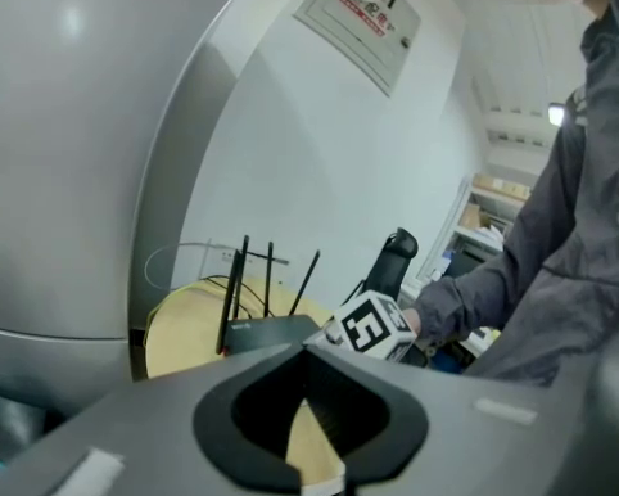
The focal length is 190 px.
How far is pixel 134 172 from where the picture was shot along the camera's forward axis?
0.191m

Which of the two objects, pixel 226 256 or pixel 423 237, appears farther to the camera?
pixel 423 237

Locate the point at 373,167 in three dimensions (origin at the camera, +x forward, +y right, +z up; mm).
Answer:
(764, 266, 336)

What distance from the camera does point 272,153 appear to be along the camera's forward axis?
569mm

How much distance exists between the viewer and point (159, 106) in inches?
6.90

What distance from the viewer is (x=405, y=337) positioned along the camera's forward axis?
0.191 metres

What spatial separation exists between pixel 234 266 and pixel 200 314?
0.217m

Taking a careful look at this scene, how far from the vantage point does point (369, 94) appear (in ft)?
2.034

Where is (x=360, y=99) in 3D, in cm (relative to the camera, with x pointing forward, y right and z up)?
(61.4, 19.1, 55.0)

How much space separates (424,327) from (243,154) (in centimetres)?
60.7

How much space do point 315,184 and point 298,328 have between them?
484mm

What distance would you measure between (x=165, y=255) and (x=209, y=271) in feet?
0.525

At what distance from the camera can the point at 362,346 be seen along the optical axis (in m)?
0.201

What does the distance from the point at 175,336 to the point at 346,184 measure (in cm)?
72.4

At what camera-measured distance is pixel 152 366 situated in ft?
0.741

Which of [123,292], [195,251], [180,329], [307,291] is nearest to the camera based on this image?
[123,292]

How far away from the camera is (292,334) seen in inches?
16.26

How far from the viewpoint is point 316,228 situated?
0.754 m

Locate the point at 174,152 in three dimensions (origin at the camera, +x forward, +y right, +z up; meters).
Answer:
(0.439, -0.371, 0.270)

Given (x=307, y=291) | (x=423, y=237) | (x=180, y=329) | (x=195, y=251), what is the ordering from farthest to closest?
1. (x=423, y=237)
2. (x=307, y=291)
3. (x=195, y=251)
4. (x=180, y=329)

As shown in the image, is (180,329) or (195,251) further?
(195,251)

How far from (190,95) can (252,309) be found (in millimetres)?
613

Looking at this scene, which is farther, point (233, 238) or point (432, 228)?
point (432, 228)
